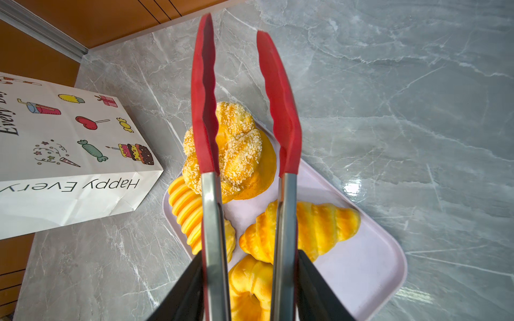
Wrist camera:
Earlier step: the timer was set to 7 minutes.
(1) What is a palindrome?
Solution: A palindrome is a word or phrase that reads the same forwards and backwards.
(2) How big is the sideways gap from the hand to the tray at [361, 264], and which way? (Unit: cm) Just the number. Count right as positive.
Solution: +12.9
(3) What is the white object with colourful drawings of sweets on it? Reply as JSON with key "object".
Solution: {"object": "paper bag or box"}
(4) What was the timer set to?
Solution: 7 minutes
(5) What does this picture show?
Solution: Red-tipped tongs are held over bread-like pastries on a pale tray, beside a printed white bag or box on a grey marbled surface.
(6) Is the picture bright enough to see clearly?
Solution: Yes, it's well lit
